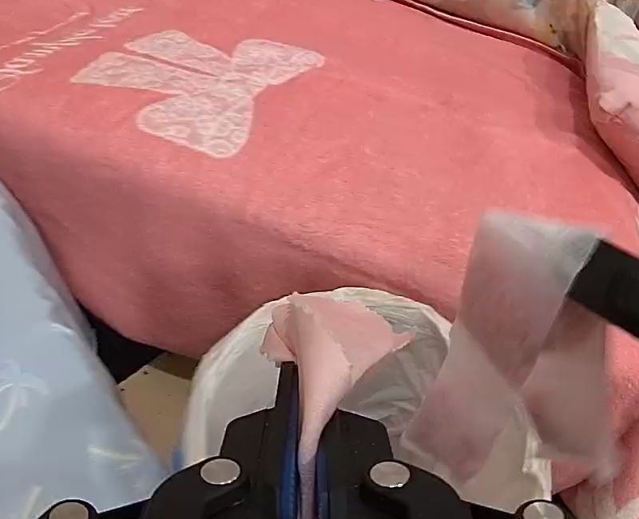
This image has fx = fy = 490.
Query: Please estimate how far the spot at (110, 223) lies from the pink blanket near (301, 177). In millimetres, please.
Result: 186 mm
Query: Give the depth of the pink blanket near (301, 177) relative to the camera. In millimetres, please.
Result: 422 mm
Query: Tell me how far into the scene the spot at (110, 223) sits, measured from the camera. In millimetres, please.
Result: 435 mm
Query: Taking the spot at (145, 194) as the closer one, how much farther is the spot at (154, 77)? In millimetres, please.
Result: 77 mm
